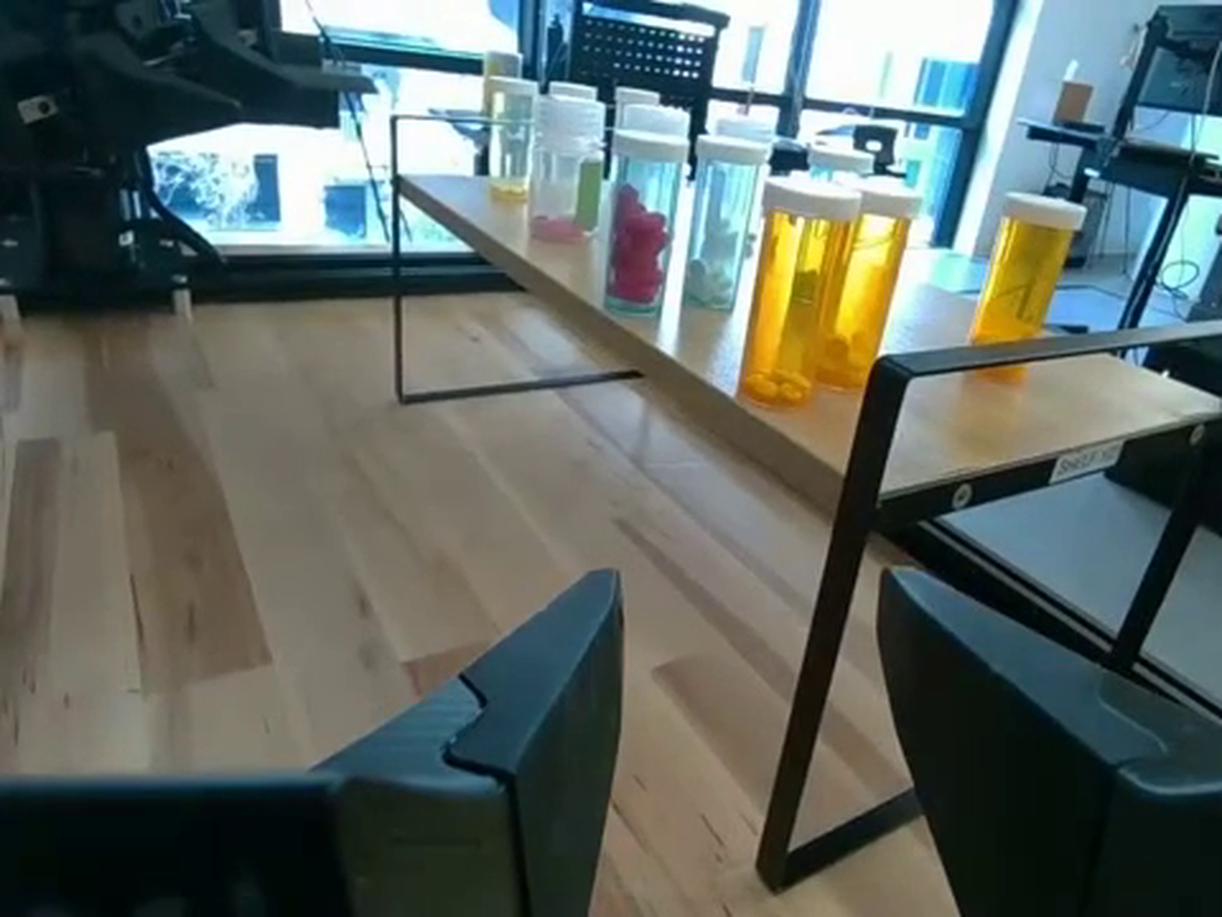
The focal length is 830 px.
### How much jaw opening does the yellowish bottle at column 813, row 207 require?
From the image, the width of the yellowish bottle at column 813, row 207 is estimated at 2.4 cm.

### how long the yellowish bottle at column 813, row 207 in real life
The estimate for the length of the yellowish bottle at column 813, row 207 is 6.3 cm.

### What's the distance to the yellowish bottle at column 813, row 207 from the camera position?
Measured from the camera, the yellowish bottle at column 813, row 207 is 22.5 cm away.

